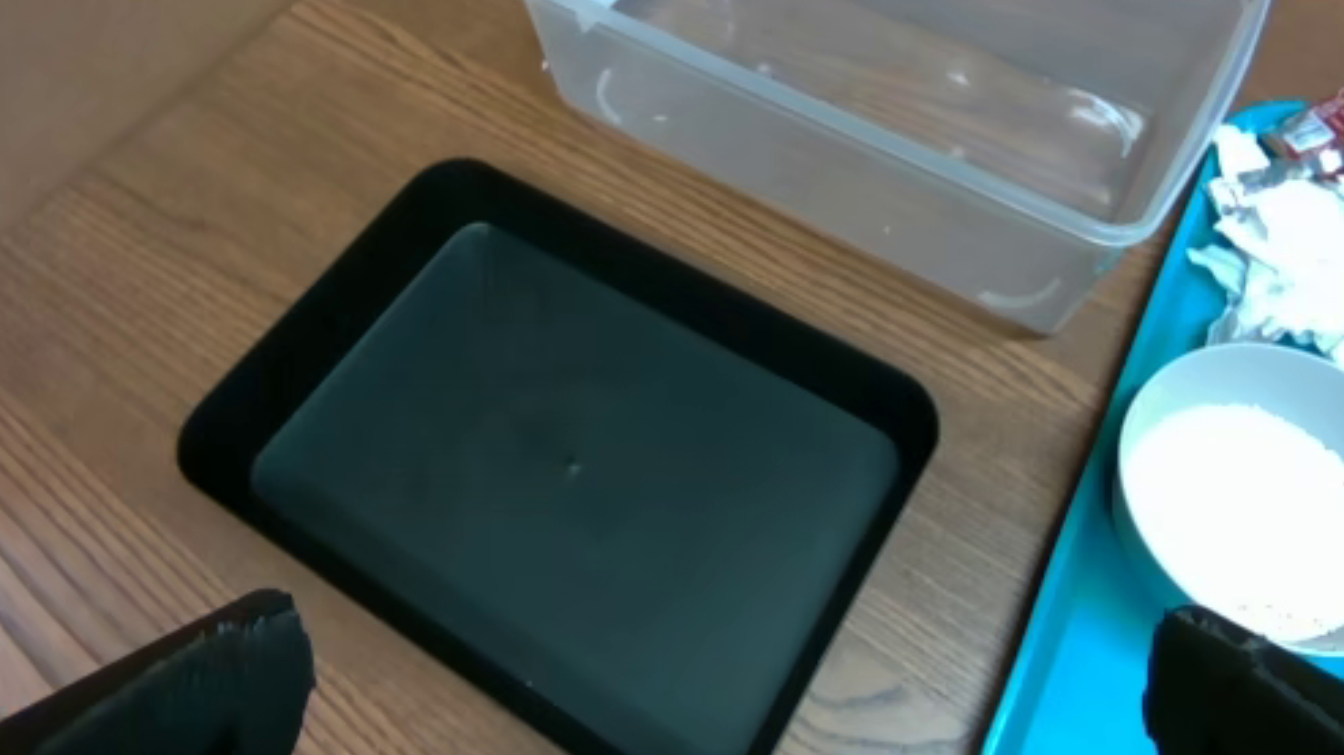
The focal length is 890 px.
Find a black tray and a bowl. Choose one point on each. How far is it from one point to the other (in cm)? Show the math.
Black tray: at (584, 461), depth ≈ 39.0 cm
Bowl: at (1269, 377), depth ≈ 36.0 cm
Difference across the image ≈ 28.7 cm
Depth difference = 39.0 - 36.0 = 3.0 cm
Straight-line distance = sqrt(difference across the image^2 + depth difference^2) = sqrt(28.7^2 + 3.0^2) = 28.9 cm
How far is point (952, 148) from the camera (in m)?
0.47
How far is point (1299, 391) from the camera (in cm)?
35.8
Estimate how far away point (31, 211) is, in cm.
47.1
